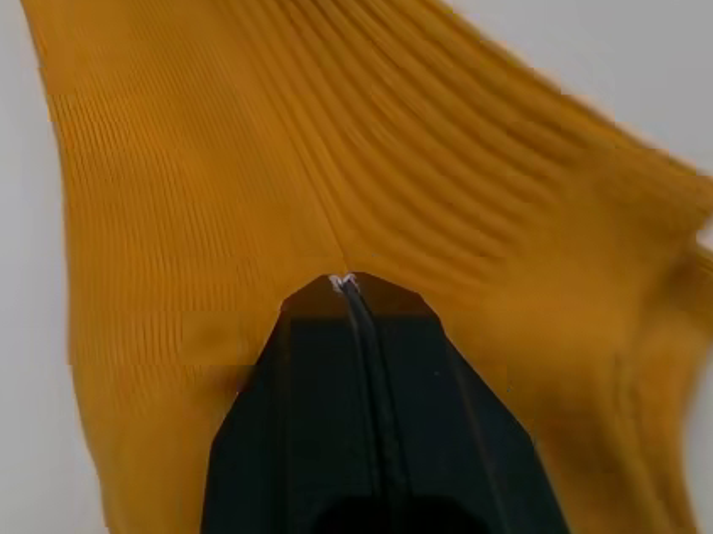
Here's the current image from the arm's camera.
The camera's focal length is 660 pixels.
How far does the camera sit from the spot at pixel 637,446 in millimetres? Reply in plain English.
The camera is separated from the spot at pixel 637,446 by 91 millimeters.
From this vantage point, how far off is the spot at pixel 232,294 in millimetres? Reply in plain English.
The spot at pixel 232,294 is at a depth of 100 millimeters.
Less than 70 millimeters from the camera: is that where the spot at pixel 472,259 is?
no
Give the depth of the spot at pixel 193,360 relative to the camera. Use millimetres. Reply in plain English.
In this image, the depth of the spot at pixel 193,360 is roughly 93 millimeters.
